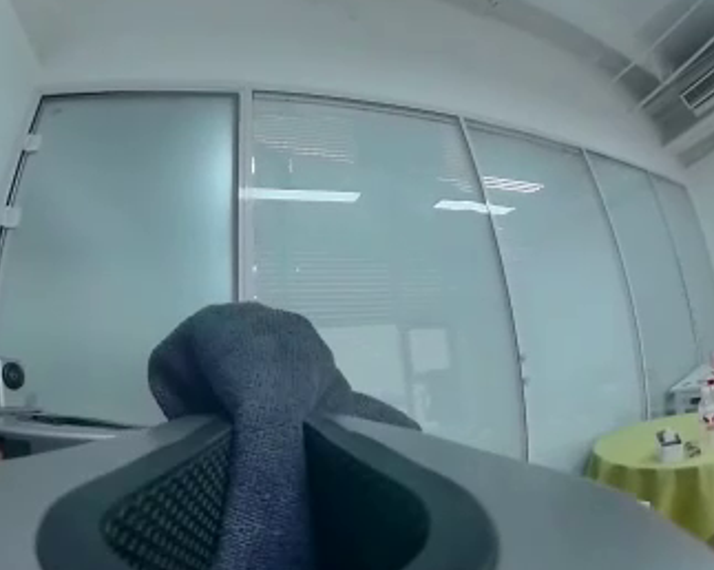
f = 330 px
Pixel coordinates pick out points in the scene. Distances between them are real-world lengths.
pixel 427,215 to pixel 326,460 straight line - 138.7 centimeters.
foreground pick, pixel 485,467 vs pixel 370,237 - Pixel 485,467.
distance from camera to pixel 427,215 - 140.4 centimeters.
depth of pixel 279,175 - 120.7 centimeters.
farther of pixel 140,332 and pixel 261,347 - Pixel 140,332.
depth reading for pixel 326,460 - 9.5 centimeters.
